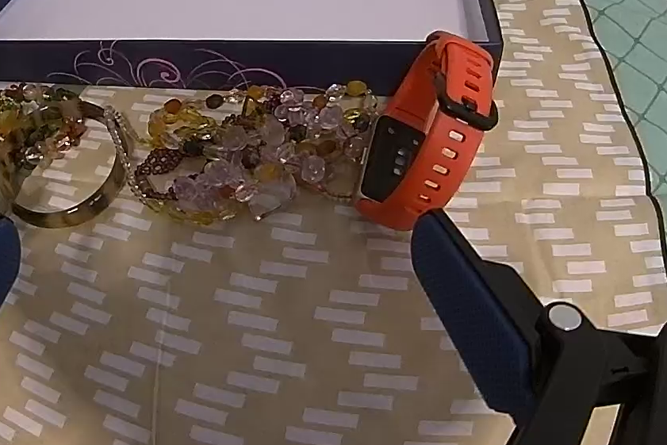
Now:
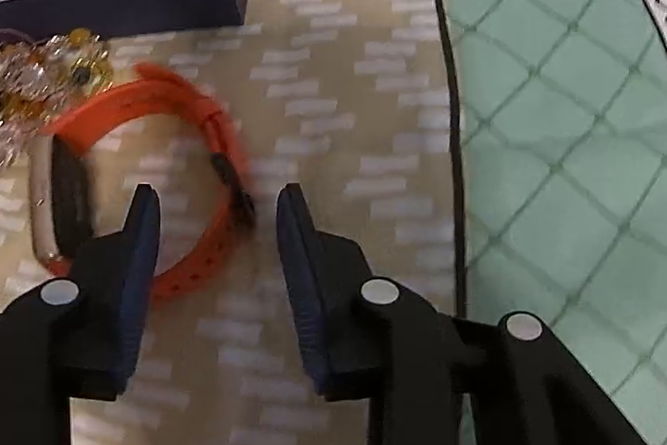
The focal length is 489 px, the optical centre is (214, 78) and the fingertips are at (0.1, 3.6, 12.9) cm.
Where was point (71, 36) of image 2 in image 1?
[349, 86]
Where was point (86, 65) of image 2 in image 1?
[367, 115]
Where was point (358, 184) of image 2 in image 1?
[602, 214]
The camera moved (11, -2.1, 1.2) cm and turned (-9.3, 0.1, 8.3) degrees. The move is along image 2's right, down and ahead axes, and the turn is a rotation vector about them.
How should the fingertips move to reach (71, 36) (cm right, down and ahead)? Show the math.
Match in image 1: (349, 86)
Lens distortion: small
Without the rotation = (349, 86) rotated by (9.3, -0.1, -8.3) degrees = (344, -14)
Disparity in x = 344 - 71 = 273 px
Pixels from centre = 344 - 214 = 130 px
Depth = (focal length * move right - pixels from centre * move ahead) / disparity = (489 * 11 - 130 * 1.2) / 273 = (5379 - 156) / 273 = 5223 / 273 = 19.1 cm
Right of the camera ≈ -5.8 cm
Down from the camera ≈ -1.7 cm
From the fingertips = (right, down, depth) - fingertips = (-5.8, -1.7, 19.1) - (0.1, 3.6, 12.9) = (-5.9, -5.3, 6.2) cm
Between the fingers? no
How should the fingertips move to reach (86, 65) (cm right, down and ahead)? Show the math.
Match in image 1: (367, 115)
Lens distortion: small
Without the rotation = (367, 115) rotated by (9.3, -0.1, -8.3) degrees = (365, 13)
Disparity in x = 365 - 86 = 279 px
Pixels from centre = 365 - 214 = 151 px
Depth = (focal length * move right - pixels from centre * move ahead) / disparity = (489 * 11 - 151 * 1.2) / 279 = (5379 - 181.2) / 279 = 5197.8 / 279 = 18.6 cm
Right of the camera = (x - centre x) * depth / focal length = (86 - 214) * 18.6 / 489 = -4.9 cm
Down from the camera = (y - centre y) * depth / focal length = (65 - 78) * 18.6 / 489 = -0.5 cm
From the fingertips = (right, down, depth) - fingertips = (-4.9, -0.5, 18.6) - (0.1, 3.6, 12.9) = (-5.0, -4.1, 5.7) cm
Between the fingers? no
